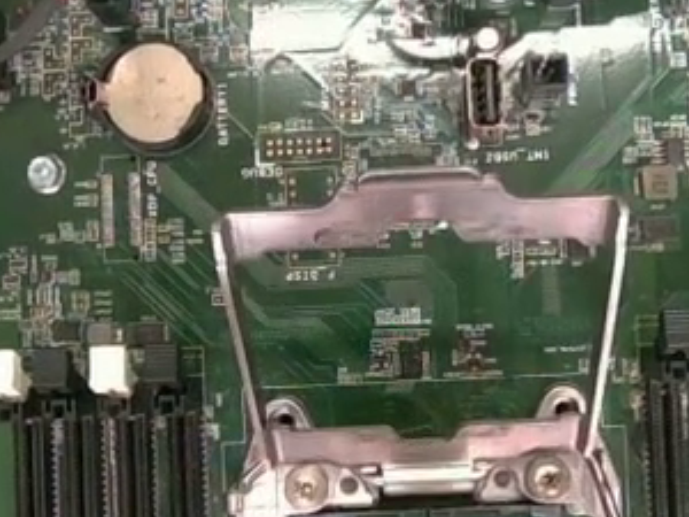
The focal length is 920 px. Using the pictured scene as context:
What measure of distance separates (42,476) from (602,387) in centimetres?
11.1

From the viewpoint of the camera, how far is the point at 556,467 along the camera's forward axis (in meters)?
0.171

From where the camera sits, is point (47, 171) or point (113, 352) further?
point (47, 171)

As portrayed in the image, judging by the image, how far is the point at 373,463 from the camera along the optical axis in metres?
0.174

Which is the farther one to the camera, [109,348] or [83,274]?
[83,274]

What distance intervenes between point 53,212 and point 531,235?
0.317ft

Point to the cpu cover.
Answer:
(421, 217)

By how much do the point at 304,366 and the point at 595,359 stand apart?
5.8 centimetres

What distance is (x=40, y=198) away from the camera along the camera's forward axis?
0.189m

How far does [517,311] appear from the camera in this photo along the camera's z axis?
7.10 inches

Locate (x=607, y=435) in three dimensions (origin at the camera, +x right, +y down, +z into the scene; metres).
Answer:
(0.052, 0.035, 0.177)

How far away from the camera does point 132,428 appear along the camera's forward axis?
0.179m

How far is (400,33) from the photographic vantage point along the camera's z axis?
0.187 metres

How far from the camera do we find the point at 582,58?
0.605 ft

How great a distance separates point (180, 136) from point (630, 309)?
0.095 m

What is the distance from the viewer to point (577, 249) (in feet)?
0.586

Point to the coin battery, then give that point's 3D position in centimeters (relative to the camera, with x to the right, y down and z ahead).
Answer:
(145, 95), at (-3.9, -3.2, 18.3)

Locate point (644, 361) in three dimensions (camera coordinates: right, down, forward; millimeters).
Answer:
(59, 20, 176)
